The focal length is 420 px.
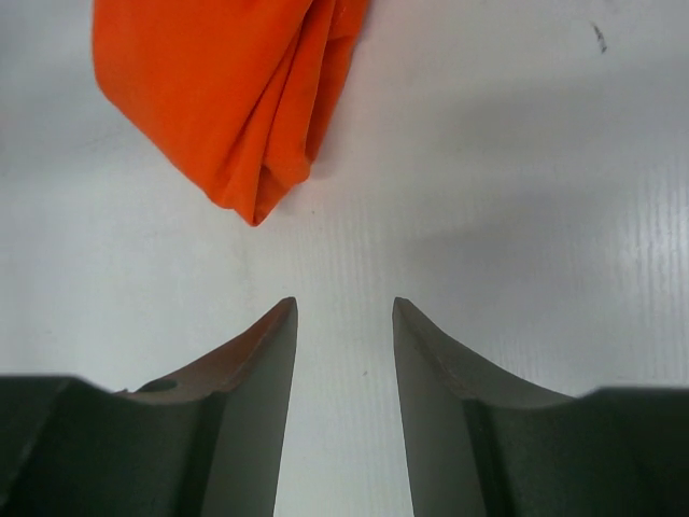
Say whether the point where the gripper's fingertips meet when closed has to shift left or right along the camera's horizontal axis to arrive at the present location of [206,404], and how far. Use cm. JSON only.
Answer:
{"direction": "left", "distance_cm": 1.8}

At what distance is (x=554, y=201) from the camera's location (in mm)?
210

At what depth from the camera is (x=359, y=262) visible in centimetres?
26.6

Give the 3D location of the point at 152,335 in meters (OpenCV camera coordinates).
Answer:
(-0.170, 0.068, 0.367)

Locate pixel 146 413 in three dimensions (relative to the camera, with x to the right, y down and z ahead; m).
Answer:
(-0.021, 0.016, 0.043)

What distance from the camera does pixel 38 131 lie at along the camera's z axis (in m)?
0.42

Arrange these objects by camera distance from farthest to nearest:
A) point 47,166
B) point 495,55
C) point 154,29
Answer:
point 47,166
point 154,29
point 495,55

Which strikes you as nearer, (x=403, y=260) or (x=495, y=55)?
(x=495, y=55)

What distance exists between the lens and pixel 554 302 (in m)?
0.21

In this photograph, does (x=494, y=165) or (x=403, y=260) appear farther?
(x=403, y=260)

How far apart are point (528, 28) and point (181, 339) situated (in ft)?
1.06

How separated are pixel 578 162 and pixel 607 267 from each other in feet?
0.17

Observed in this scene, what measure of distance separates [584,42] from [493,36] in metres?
0.04

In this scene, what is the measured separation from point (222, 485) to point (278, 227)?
23.4 centimetres

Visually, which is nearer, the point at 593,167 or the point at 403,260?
the point at 593,167

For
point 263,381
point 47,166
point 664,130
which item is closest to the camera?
point 263,381

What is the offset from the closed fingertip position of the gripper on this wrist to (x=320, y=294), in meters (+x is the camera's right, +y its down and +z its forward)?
(-0.016, 0.006, 0.132)

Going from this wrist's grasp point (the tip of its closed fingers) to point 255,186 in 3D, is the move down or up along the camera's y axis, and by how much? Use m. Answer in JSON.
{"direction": "up", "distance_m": 0.059}

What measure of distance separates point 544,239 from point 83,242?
40.4cm

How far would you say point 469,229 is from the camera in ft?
0.76

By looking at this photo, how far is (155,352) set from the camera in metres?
0.37

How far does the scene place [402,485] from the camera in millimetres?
265

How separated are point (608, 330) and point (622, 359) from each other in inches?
0.60

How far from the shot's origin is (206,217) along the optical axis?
32.2cm

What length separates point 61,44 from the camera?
39.0 cm

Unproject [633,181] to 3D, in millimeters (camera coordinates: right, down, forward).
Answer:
(133, -35, 192)

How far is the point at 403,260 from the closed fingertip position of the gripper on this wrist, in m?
0.11
